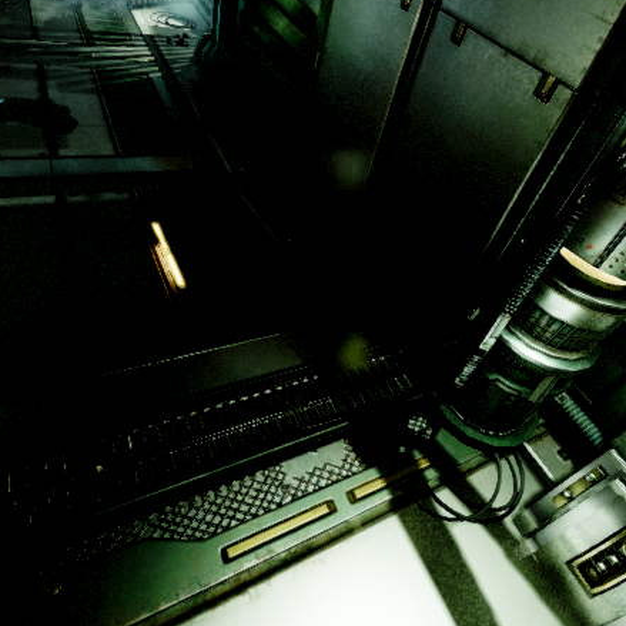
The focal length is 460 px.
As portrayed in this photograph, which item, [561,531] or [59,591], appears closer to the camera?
[59,591]

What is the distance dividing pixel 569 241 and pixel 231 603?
2.40 metres

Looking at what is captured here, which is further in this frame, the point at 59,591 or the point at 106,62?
the point at 106,62

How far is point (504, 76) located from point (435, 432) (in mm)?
2649

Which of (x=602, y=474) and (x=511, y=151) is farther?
(x=511, y=151)

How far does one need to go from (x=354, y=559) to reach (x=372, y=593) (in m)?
0.18

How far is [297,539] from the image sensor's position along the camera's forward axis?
259cm

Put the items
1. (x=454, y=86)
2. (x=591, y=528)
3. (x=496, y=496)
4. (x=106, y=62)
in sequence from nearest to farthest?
(x=591, y=528), (x=496, y=496), (x=454, y=86), (x=106, y=62)

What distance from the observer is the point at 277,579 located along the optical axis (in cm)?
249

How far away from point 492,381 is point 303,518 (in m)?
1.39

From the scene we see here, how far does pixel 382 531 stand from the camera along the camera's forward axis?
274cm

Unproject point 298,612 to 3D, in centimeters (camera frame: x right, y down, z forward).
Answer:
(-5, 147, 241)

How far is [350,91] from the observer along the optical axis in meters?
4.95

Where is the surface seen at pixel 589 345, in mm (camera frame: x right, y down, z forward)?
(1584, 182, 2491)

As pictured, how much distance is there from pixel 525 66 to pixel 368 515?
3.15m

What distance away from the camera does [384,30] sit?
422 centimetres

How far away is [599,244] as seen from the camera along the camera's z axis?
1.96 m

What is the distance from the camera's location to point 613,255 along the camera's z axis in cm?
194

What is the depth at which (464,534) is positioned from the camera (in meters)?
2.81

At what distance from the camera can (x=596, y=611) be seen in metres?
2.47

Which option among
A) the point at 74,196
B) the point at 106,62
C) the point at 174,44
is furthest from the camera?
the point at 174,44

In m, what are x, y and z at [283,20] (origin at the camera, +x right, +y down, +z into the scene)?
(-0.41, -4.26, 6.35)

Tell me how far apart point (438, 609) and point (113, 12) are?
36.7 ft
